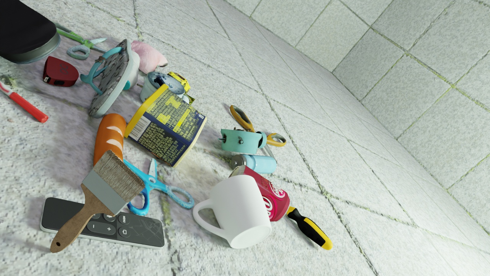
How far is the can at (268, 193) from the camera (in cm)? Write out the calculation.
Opposite edges: (237, 166), (283, 216)
Real size across the view ≈ 12.3 cm
Apparent size = sqrt((283 - 237)^2 + (216 - 166)^2) = 68 px
Focal length ≈ 350 px
Distance = focal length * real size / apparent size = 350 * 12.3 / 68 = 63.3 cm
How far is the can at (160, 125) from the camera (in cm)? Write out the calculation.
Opposite edges: (185, 101), (147, 150)
Real size across the view ≈ 11.0 cm
Apparent size = sqrt((185 - 147)^2 + (150 - 101)^2) = 62 px
Distance = focal length * real size / apparent size = 350 * 11.0 / 62 = 62.1 cm
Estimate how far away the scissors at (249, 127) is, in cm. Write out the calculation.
Opposite edges: (229, 108), (284, 145)
Real size across the view ≈ 17.7 cm
Apparent size = sqrt((284 - 229)^2 + (145 - 108)^2) = 66 px
Distance = focal length * real size / apparent size = 350 * 17.7 / 66 = 93.9 cm
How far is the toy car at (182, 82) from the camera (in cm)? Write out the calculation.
Opposite edges: (169, 71), (188, 91)
Real size across the view ≈ 6.4 cm
Apparent size = sqrt((188 - 169)^2 + (91 - 71)^2) = 28 px
Distance = focal length * real size / apparent size = 350 * 6.4 / 28 = 80.0 cm
